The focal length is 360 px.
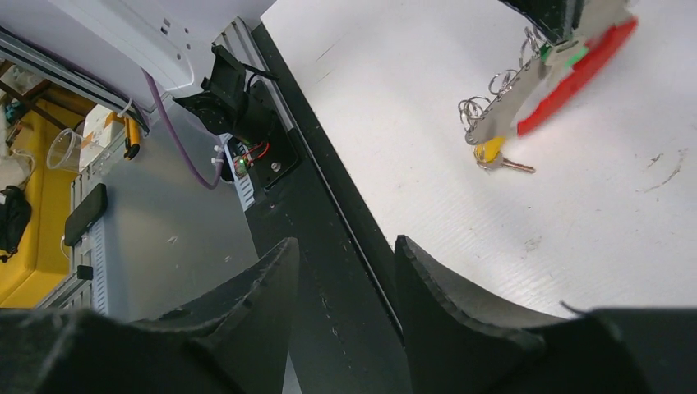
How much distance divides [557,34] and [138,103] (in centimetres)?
77.8

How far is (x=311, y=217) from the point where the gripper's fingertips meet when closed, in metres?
0.302

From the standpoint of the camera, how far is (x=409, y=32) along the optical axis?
18.23 inches

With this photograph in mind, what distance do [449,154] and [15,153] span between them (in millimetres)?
2858

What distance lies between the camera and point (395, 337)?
35.2cm

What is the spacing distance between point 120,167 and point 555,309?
2.691 ft

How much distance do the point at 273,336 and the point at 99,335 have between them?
66 millimetres

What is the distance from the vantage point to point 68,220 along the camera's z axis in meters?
0.778

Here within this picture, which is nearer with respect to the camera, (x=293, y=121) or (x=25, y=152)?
(x=293, y=121)

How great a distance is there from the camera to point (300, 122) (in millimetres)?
517

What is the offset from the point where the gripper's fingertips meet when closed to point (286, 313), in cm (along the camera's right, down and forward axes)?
(-1.9, 1.9, -3.4)

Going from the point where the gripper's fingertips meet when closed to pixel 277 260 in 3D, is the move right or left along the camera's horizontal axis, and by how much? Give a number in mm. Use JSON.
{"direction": "left", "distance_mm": 21}

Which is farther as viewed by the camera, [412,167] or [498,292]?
[412,167]

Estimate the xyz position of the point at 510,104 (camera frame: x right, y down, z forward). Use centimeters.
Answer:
(14.1, -8.4, 31.0)

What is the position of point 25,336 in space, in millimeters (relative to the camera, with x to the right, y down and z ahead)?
(-29, 12, 32)

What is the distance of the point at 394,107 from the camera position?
439 mm

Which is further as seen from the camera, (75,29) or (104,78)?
(104,78)

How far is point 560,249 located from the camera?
301 mm

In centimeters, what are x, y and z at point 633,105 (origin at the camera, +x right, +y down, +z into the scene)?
(24.9, -8.3, 30.7)

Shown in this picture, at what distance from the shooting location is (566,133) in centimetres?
32.8

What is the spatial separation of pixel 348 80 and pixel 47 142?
2.696 meters

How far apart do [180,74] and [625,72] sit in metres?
0.453

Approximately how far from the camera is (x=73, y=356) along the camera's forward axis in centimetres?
3.2

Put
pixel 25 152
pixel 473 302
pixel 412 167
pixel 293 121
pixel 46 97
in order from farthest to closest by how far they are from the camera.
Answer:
pixel 46 97
pixel 25 152
pixel 293 121
pixel 412 167
pixel 473 302

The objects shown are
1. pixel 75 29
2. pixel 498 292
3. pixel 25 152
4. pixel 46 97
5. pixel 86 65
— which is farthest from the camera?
pixel 46 97

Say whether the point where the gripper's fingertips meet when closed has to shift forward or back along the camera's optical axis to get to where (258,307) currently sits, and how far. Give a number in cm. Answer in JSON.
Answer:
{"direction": "back", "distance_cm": 6.8}

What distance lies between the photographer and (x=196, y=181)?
597 mm
